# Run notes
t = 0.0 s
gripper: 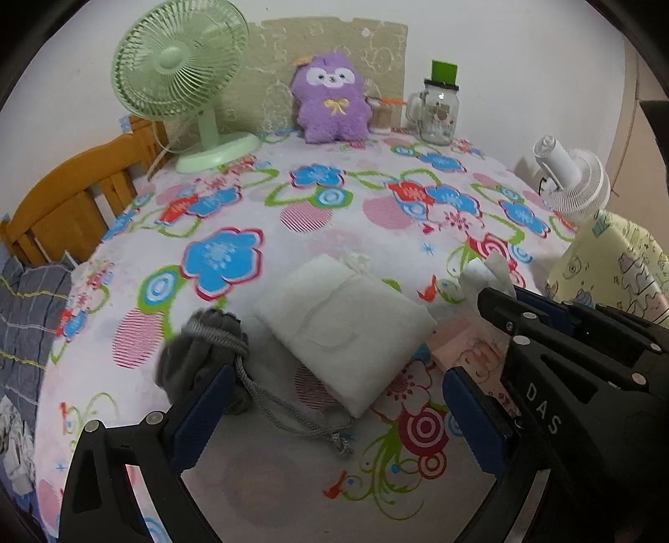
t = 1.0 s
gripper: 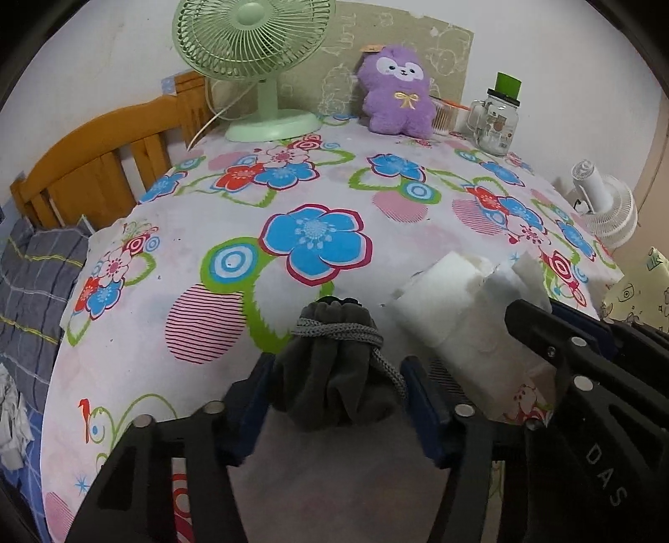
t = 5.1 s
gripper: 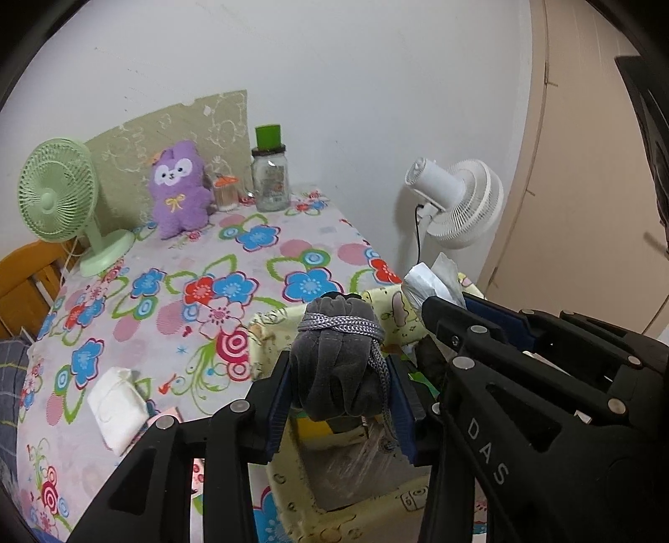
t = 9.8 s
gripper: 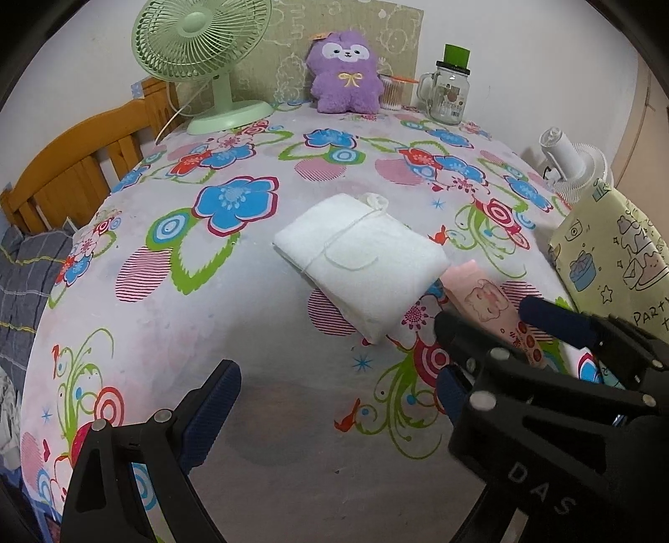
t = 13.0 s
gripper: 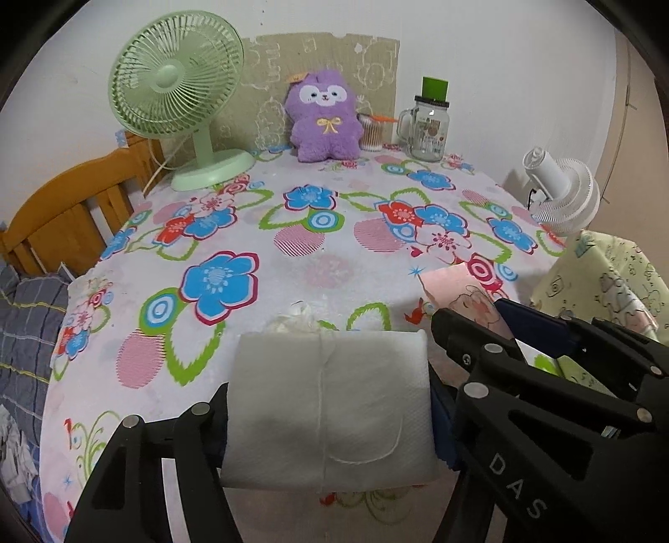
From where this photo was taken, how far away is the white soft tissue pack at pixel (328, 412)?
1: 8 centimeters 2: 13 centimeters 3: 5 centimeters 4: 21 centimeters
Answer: 1
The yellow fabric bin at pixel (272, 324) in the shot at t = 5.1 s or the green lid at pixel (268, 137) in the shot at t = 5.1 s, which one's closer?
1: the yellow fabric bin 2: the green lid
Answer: 1
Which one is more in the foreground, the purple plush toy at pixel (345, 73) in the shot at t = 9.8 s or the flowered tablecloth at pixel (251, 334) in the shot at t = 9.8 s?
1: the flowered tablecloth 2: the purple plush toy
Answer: 1
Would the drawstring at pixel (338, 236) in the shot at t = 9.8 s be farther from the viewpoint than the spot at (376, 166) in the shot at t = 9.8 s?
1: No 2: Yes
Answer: 1
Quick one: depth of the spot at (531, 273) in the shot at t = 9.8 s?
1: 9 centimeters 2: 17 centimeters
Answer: 2
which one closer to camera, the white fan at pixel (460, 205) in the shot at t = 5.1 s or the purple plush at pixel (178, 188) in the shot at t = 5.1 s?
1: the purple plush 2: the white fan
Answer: 1
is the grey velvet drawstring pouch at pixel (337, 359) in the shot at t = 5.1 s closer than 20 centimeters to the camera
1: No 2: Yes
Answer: 2
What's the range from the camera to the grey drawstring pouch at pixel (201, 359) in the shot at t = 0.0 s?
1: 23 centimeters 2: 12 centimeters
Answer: 2
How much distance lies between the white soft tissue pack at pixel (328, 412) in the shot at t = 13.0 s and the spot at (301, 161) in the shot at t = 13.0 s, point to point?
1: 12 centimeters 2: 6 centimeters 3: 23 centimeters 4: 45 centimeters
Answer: 4
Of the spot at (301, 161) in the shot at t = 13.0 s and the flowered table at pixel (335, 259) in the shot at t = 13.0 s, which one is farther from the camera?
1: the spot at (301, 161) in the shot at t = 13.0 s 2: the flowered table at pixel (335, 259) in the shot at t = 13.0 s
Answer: 1
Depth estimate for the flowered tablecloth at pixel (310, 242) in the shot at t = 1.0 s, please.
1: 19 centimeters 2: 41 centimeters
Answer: 1
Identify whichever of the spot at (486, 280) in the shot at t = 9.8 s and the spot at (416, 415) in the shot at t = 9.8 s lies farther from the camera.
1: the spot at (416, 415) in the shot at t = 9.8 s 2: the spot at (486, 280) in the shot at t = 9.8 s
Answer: 2
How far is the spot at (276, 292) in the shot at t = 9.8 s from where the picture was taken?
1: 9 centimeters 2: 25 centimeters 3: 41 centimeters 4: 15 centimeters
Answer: 4
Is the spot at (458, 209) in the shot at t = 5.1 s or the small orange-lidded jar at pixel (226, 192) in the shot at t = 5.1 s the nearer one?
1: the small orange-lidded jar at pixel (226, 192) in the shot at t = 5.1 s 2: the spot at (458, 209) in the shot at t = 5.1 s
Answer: 1
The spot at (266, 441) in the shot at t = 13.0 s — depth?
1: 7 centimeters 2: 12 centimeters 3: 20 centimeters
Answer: 1
